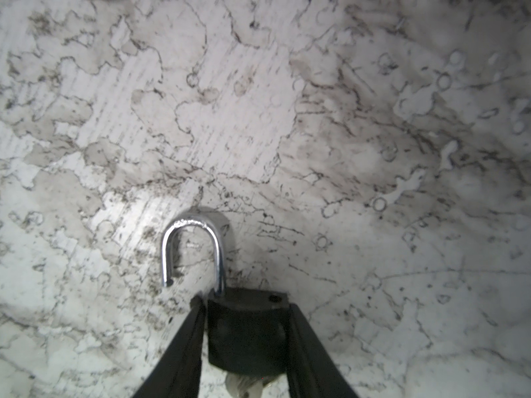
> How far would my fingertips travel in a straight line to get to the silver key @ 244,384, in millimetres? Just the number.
25
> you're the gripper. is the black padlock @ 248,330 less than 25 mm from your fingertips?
yes
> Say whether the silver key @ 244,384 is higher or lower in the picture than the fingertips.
lower
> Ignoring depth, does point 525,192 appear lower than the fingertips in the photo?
no
